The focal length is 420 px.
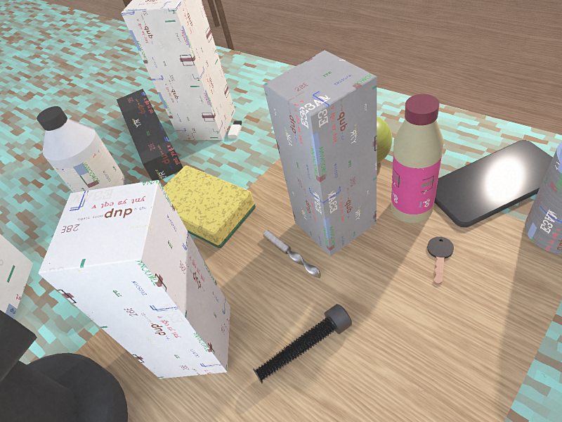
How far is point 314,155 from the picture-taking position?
353mm

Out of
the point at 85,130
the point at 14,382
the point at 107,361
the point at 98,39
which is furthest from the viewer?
the point at 98,39

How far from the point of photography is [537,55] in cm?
168.5

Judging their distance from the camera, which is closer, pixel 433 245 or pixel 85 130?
pixel 433 245

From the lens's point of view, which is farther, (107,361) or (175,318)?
(107,361)

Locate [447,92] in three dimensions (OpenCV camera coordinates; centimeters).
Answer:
(65.1, -46.4, 163.5)

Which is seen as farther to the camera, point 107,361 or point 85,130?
point 85,130

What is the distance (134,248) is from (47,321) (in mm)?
298

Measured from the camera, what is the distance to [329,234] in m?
0.436

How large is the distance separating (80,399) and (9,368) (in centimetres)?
11.2

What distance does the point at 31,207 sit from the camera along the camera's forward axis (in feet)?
2.003

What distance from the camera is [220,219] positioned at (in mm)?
489

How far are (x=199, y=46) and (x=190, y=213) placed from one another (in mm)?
223

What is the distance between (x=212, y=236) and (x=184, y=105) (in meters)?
0.220

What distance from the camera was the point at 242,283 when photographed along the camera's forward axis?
0.464m

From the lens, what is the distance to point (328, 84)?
343 mm

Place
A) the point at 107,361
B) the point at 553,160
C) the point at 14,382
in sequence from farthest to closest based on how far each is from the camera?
the point at 107,361
the point at 553,160
the point at 14,382

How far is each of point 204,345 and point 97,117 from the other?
1.779 feet

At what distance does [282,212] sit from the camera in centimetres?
52.1

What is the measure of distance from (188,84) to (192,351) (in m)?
0.360

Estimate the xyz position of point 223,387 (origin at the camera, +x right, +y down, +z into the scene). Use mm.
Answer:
(-54, 167, 393)

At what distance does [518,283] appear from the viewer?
1.344ft

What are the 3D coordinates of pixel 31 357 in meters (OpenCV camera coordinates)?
(-0.269, 0.158, 0.450)
